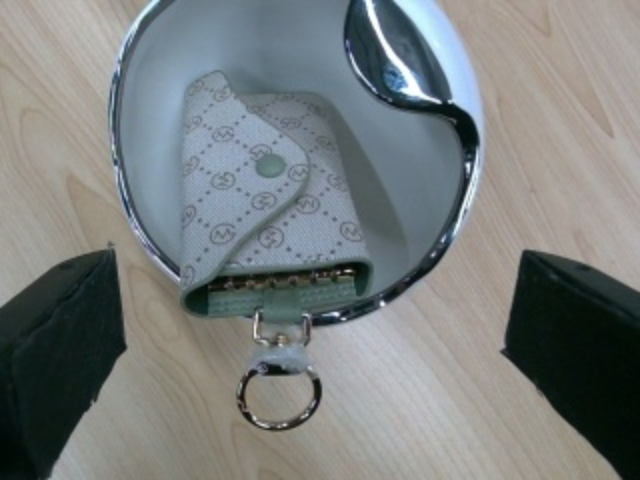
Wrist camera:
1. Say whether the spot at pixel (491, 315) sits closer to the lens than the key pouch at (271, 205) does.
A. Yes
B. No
B
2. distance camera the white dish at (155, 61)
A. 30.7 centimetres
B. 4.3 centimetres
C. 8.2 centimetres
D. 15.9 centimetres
D
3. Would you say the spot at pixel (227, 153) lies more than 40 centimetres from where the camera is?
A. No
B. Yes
A
